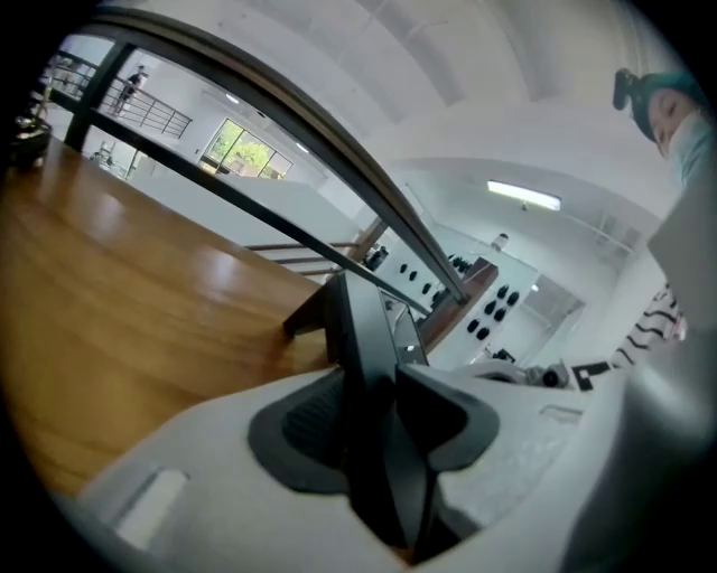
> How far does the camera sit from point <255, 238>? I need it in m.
I'd say 1.534 metres.
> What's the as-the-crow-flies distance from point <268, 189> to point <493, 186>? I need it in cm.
About 326.3 centimetres.
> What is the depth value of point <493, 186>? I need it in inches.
Maybe 86.3 inches.
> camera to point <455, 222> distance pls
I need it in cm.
Approximately 343.4 centimetres.
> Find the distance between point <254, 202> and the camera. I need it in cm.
That's 29.9 centimetres.
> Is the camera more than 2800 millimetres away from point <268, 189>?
Nope
